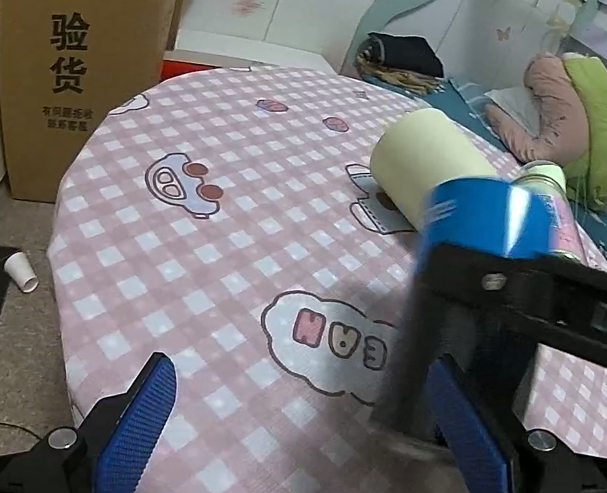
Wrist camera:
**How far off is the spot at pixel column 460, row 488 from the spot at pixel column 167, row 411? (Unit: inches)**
Roughly 5.8 in.

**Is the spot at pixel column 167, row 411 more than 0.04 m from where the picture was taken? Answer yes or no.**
Yes.

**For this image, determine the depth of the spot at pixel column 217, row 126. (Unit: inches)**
It's about 12.7 in away.

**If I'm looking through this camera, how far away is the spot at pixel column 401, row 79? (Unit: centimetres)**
It's 151.1 cm away.

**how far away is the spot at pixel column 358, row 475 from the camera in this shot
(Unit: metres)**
0.154 m.

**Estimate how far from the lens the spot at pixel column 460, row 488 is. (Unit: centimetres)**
The camera is 16.0 cm from the spot at pixel column 460, row 488.

